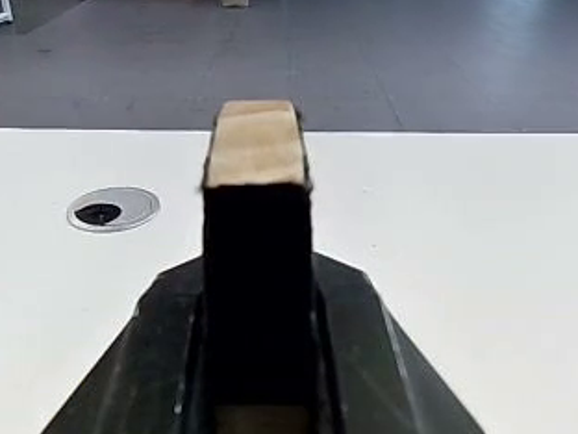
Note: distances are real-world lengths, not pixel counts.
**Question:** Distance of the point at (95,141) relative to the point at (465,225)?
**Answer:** 28.5 cm

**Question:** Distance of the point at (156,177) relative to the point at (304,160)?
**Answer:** 33.8 cm

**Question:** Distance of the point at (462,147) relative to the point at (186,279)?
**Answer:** 38.1 cm

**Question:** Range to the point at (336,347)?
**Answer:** 6.6 cm

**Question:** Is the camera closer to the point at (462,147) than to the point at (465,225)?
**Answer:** no

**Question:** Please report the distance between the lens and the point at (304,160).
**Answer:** 6.8 cm

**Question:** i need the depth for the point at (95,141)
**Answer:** 44.1 cm

